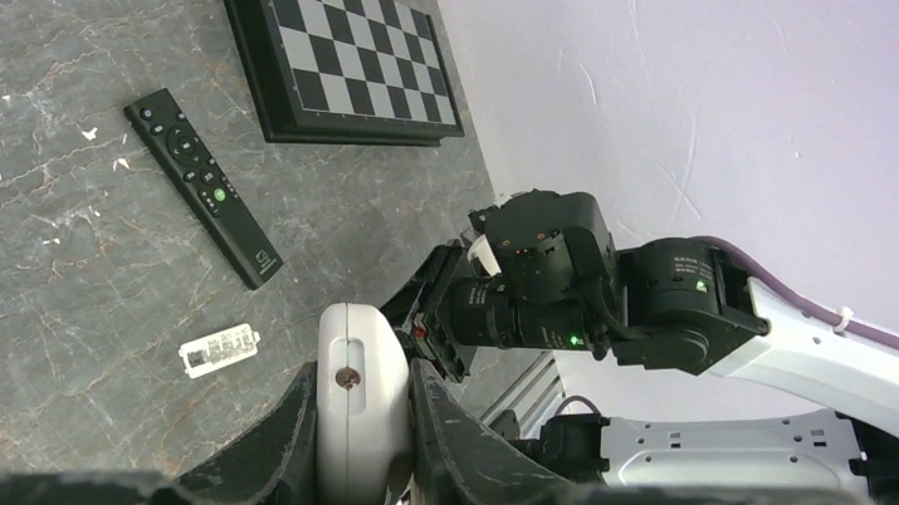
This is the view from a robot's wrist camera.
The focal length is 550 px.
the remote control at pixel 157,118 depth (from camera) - 36.4 centimetres
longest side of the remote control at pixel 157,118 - 14.9 centimetres
